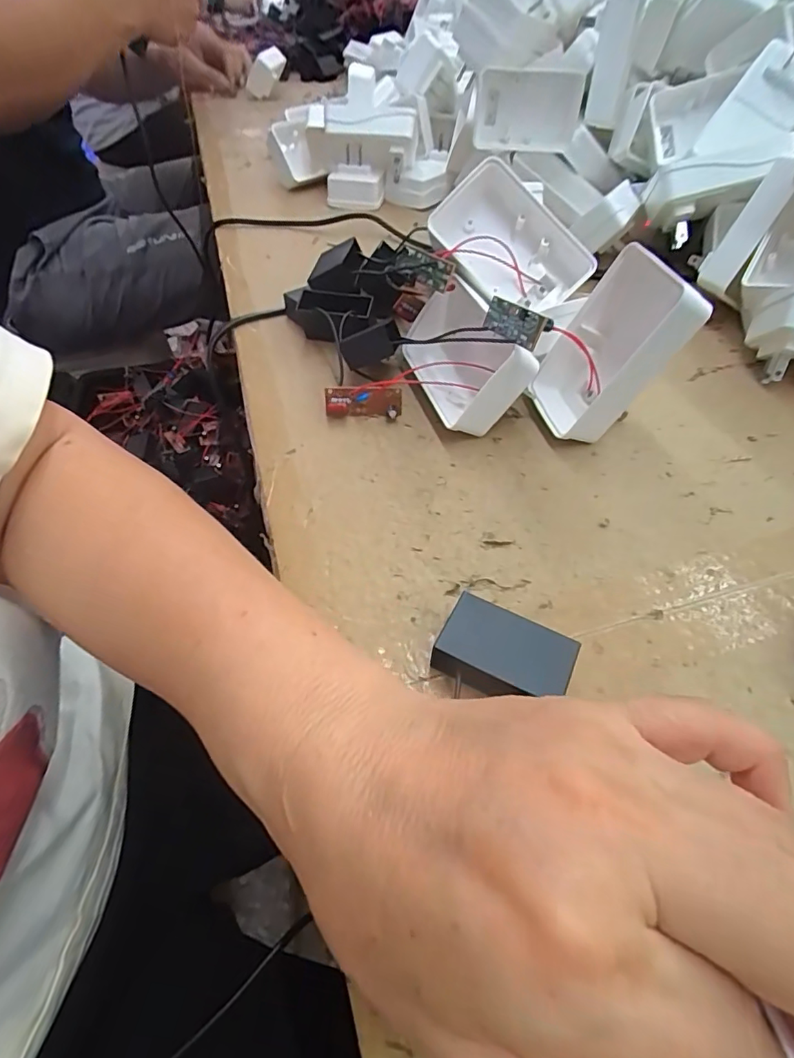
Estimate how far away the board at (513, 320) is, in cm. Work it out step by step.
Edge pixels: (489, 303), (549, 329)
True size ~ 3.2 cm
Size in the image = sqrt((549 - 489)**2 + (329 - 303)**2) = 65 px
Focal length ~ 510 px
Distance from the camera = focal length * true size / size in the image = 510 * 3.2 / 65 = 25.1 cm
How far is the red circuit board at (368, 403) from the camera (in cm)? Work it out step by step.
Edge pixels: (325, 403), (402, 403)
True size ~ 4.5 cm
Size in the image = 402 - 325 = 77 px
Distance from the camera = focal length * true size / size in the image = 510 * 4.5 / 77 = 29.8 cm
